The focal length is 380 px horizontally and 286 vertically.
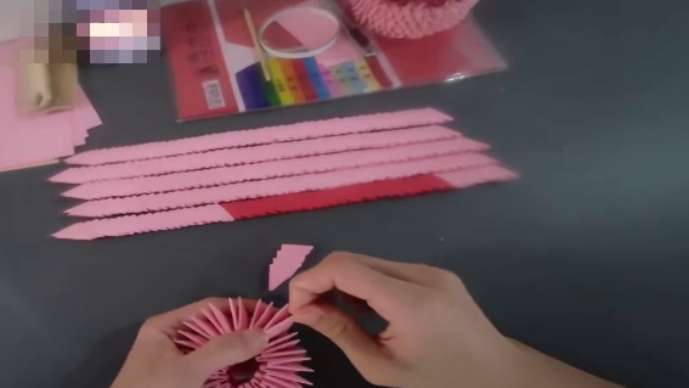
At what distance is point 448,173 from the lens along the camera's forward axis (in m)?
0.367

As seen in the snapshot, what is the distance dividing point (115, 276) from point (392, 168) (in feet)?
0.861

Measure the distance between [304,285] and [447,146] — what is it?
0.751 ft

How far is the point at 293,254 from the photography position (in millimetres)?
311

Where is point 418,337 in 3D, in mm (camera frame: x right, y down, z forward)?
(33, 92, 205)

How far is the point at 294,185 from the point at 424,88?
0.589ft

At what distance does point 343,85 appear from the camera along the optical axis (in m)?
0.392

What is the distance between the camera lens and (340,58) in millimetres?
405

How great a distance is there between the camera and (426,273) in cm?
22.0

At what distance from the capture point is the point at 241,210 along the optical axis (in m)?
0.315

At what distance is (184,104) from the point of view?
1.153 feet

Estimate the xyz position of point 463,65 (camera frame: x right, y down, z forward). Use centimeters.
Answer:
(10.0, -15.6, 42.5)

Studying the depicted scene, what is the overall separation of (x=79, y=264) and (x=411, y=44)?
0.417 m

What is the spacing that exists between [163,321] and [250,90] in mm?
288

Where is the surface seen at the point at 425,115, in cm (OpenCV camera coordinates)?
(6.5, -9.1, 39.3)

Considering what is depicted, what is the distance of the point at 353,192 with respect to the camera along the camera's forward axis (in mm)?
342

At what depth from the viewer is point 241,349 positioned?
205 mm

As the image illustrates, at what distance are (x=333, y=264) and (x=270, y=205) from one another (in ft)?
0.414
